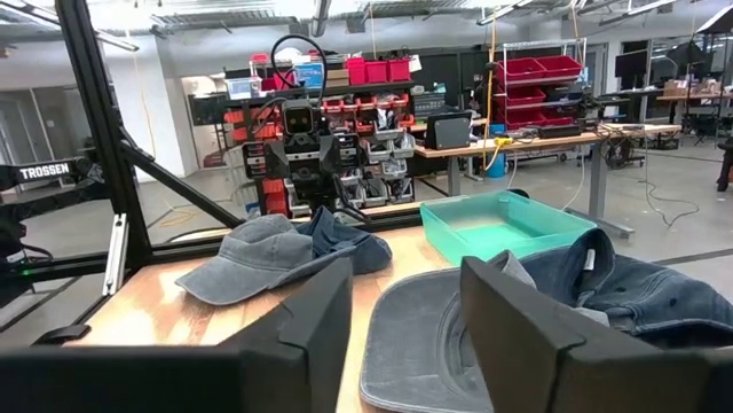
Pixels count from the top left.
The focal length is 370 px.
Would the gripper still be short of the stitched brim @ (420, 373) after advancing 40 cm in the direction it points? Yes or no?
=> no
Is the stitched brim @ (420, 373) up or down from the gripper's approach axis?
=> down
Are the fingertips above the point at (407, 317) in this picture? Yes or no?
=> yes
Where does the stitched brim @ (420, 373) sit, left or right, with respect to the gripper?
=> right
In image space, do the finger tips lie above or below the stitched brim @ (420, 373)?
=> above
